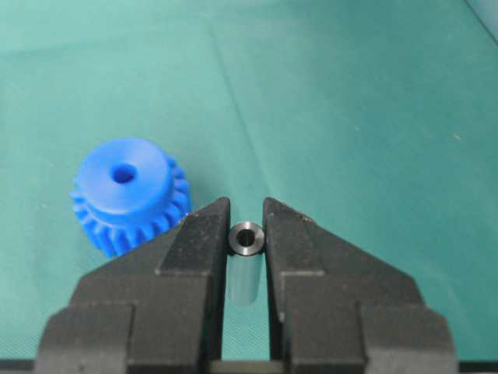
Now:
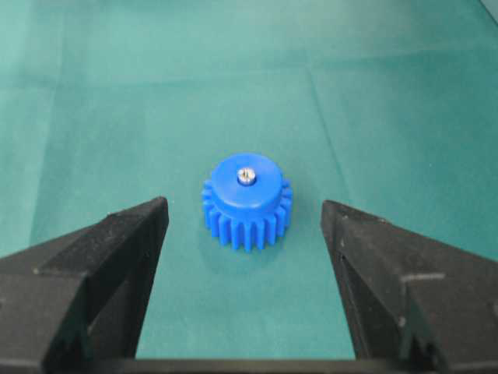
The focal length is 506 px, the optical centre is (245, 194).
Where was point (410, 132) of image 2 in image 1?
[332, 90]
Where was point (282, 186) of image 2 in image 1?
[175, 177]
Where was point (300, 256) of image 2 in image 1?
hidden
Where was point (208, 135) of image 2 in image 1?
[88, 115]
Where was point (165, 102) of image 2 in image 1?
[33, 76]
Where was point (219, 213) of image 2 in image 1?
[94, 221]
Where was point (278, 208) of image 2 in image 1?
[170, 206]
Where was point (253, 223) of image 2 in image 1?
[138, 229]
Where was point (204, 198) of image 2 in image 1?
[73, 202]
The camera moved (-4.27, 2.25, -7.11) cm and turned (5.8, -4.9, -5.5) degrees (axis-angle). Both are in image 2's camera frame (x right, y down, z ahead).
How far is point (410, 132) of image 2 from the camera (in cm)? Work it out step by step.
In image 1: (332, 90)
Lens distortion: small
Without the rotation = (332, 90) rotated by (-5.8, 4.9, 5.5) degrees = (383, 152)
Disparity in x = 383 - 410 = -27 px
Pixels from centre = 383 - 245 = 138 px
Depth = (focal length * move right - pixels from centre * move ahead) / disparity = (506 * (-4.27) - 138 * (-7.11)) / (-27) = (-2160.62 - (-981.18)) / (-27) = -1179.44 / (-27) = 43.7 cm
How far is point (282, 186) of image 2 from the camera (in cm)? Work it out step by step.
In image 1: (175, 177)
Lens distortion: small
Without the rotation = (175, 177) rotated by (-5.8, 4.9, 5.5) degrees = (218, 224)
Disparity in x = 218 - 282 = -64 px
Pixels from centre = 218 - 245 = -27 px
Depth = (focal length * move right - pixels from centre * move ahead) / disparity = (506 * (-4.27) - (-27) * (-7.11)) / (-64) = (-2160.62 - 191.97) / (-64) = -2352.59 / (-64) = 36.8 cm
